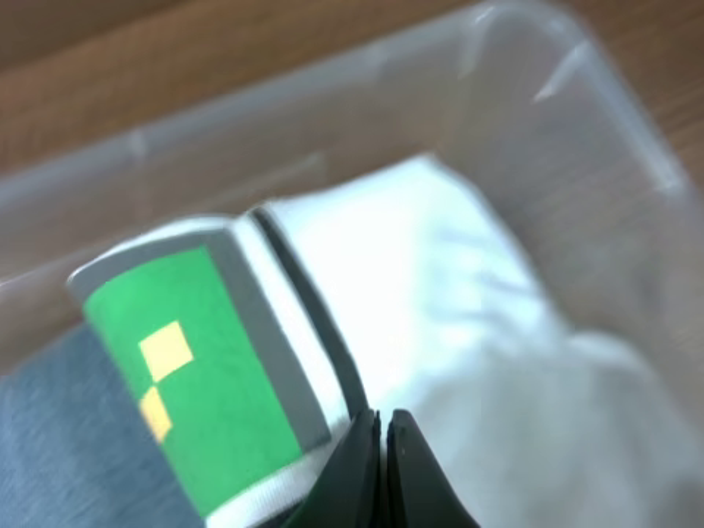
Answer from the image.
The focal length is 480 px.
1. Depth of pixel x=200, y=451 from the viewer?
~4.0 inches
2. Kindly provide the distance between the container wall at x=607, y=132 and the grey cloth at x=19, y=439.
~13.5 inches
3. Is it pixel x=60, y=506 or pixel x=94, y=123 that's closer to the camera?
pixel x=60, y=506
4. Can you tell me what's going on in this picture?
A dark gripper is reaching over a clear plastic bin that holds white fabric with a green and grey patterned section, next to some blue-grey fabric.
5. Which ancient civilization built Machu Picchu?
The Inca
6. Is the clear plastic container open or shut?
Open
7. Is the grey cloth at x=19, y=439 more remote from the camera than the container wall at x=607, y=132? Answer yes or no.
no
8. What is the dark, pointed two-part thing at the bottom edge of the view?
The gripper's fingers
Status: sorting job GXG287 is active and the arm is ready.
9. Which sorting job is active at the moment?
The active sorting job is GXG287.
